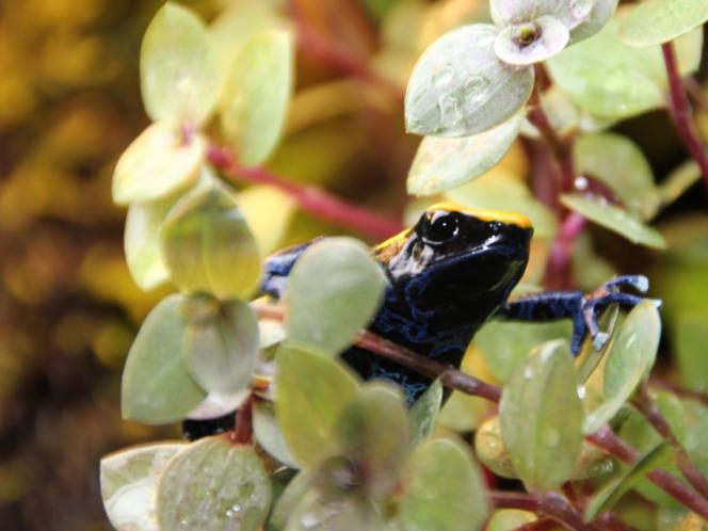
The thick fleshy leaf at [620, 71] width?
0.4 inches
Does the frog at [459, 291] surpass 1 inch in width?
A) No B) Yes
A)
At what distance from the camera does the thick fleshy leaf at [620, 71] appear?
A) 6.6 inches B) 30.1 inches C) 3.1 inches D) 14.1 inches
A)
